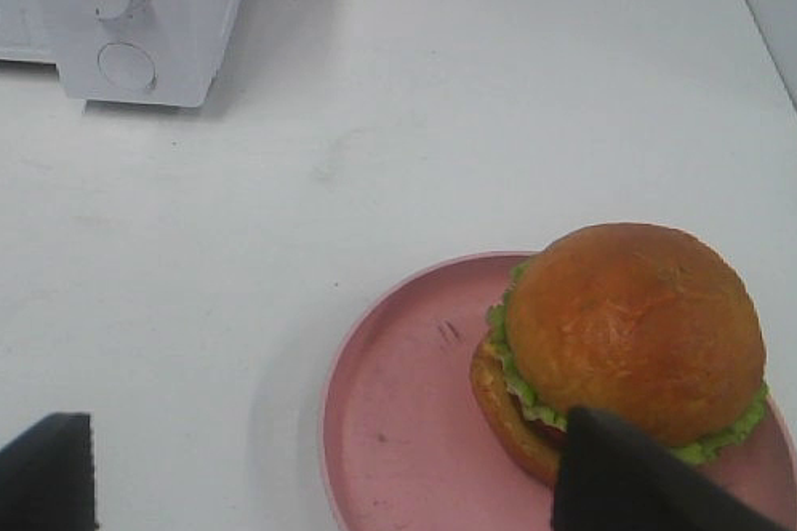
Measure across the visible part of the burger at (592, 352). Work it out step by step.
Real span: about 12.4 cm
Endpoints: (471, 371), (761, 328)
Span in the image = sqrt((761 - 471)^2 + (371 - 328)^2) = 293 px
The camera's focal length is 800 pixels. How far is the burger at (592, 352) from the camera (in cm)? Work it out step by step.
Distance from the camera = focal length * real span / span in the image = 800 * 12.4 / 293 = 33.9 cm
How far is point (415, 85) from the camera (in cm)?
57.5
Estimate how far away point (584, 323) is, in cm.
31.9
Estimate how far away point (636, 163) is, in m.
0.523
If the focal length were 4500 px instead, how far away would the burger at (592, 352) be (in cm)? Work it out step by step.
Distance from the camera = focal length * real span / span in the image = 4500 * 12.4 / 293 = 190.4 cm
